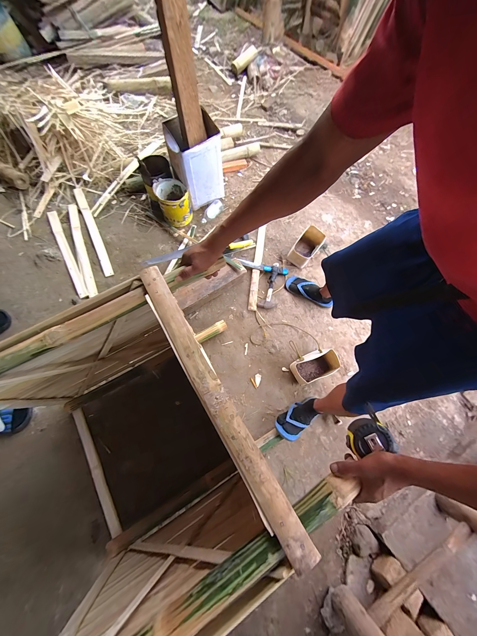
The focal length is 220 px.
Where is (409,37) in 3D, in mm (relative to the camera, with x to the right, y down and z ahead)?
(149, -243, 192)

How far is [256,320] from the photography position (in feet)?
3.728

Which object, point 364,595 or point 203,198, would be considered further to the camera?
point 203,198

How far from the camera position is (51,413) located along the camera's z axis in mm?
1011

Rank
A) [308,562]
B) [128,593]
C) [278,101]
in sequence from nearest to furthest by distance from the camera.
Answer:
[308,562], [128,593], [278,101]

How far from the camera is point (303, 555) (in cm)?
35.5

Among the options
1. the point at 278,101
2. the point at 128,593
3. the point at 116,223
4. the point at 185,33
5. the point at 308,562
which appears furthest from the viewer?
the point at 278,101

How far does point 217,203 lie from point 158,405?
115.9 cm

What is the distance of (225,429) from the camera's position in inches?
15.67

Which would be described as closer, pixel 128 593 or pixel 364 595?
pixel 128 593

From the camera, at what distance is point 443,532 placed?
34.22 inches

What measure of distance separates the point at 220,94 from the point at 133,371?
2.320 metres

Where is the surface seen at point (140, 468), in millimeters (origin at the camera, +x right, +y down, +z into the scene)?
(-423, 646, 955)

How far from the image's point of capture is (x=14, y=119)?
47.00 inches

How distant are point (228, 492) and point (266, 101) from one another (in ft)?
8.791

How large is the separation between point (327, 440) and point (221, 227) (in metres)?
1.036

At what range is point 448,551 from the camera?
2.536ft

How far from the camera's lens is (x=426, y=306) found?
1.537ft

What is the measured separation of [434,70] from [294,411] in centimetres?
99.6

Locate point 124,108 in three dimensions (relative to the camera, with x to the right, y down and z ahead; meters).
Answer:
(-0.813, -1.495, 1.581)

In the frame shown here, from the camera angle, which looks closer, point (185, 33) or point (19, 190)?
point (185, 33)

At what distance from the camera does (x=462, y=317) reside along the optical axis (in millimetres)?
445

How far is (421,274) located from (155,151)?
160.1 centimetres
